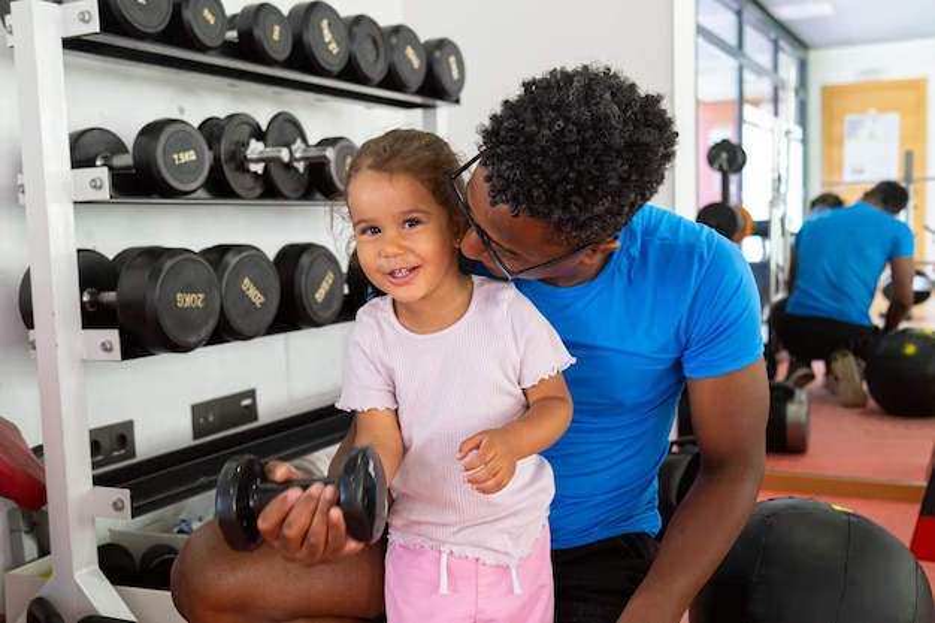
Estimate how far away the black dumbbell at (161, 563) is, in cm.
216.4
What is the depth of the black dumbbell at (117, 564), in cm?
217.4
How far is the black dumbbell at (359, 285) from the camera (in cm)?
254.7
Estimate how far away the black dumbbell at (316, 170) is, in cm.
263.5
